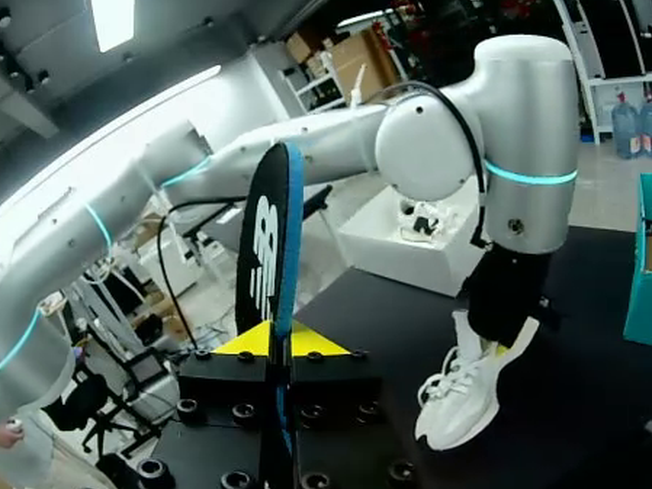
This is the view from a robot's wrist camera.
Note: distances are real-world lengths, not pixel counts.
Length of the straight line joining the point at (64, 412) and the point at (465, 35)? Round it. It's about 5.7 m.
Length of the straight line joining the point at (508, 118) and the point at (140, 288)? Round it. It's about 4.6 m.
Length of the straight line joining the point at (295, 60) and the point at (198, 42)? Round it. It's about 1.8 m.
Is the point at (64, 412) out past 0.71 m from the camera? (yes/no) Yes
distance camera the point at (508, 118)
Round it. It's 0.2 m away.
What's the depth of the point at (465, 35) in this frame? Round it. Around 3.0 m.
For this image, determine the depth of the point at (198, 42). Round it. 3.9 m from the camera.
